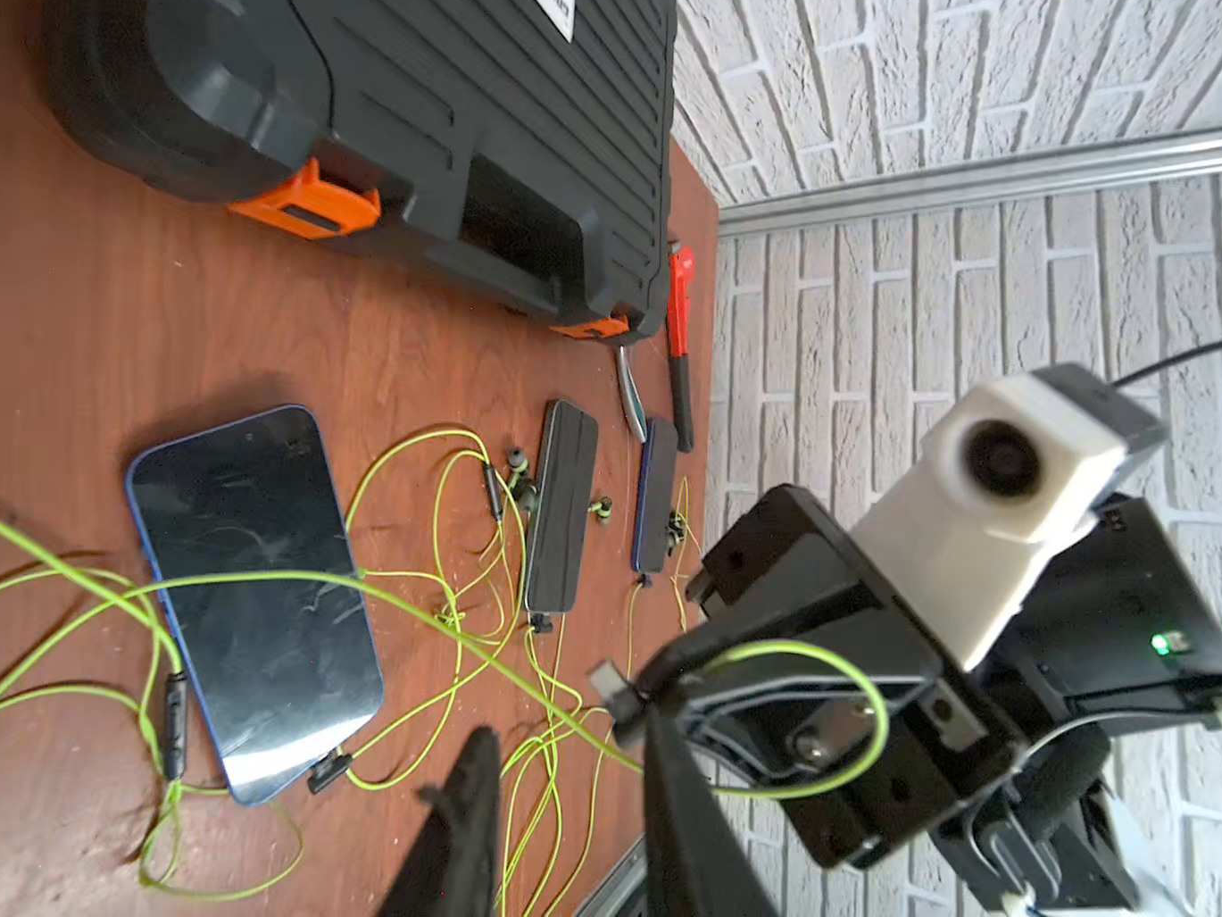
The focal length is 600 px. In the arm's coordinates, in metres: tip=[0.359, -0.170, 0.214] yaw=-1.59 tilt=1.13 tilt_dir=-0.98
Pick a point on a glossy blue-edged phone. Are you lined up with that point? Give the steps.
Glossy blue-edged phone: pixel (230, 495)
Going straight down, the gripper lands at: (45, 590)
Error right in the picture ≈ 0.053 m
Error up in the picture ≈ 0.025 m
Picture right, in the arm's axes = (cos(yaw), sin(yaw)) = (cos(-1.59), sin(-1.59)) = (-0.019, -1.000)
Picture up, in the arm's axes = (-sin(yaw), cos(yaw)) = (1.000, -0.019)
Move = error right · picture right + error up · picture up = 0.053 · (-0.019, -1.000) + 0.025 · (1.000, -0.019) = (0.024, -0.053) m
Goal = tip + move = (0.359, -0.170) + (0.024, -0.053) = (0.383, -0.223) m
Length of the move = √(0.024² + (-0.053)²) = 0.058 m
Lined up (within 0.02 m)? 0.058 ≥ 0.02, so no
